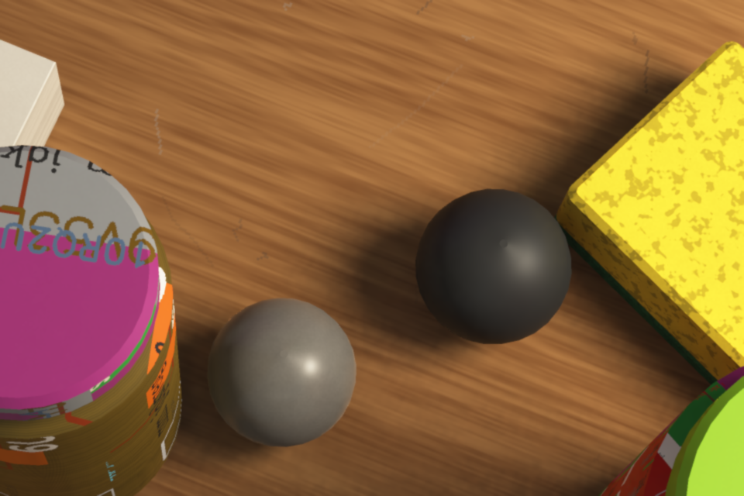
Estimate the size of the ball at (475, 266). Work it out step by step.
Actual span ≈ 4.2 cm
Edges: (415, 266), (570, 266)
Span in pixels = 570 - 415 = 155 px
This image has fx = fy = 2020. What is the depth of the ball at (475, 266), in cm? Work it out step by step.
Distance = focal length · actual span / span in pixels = 2020 · 4.2 / 155 = 54.7 cm
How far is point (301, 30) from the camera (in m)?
0.596
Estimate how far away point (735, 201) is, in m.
0.557
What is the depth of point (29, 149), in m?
0.439
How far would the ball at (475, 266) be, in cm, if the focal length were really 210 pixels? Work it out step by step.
Distance = focal length · actual span / span in pixels = 210 · 4.2 / 155 = 5.7 cm
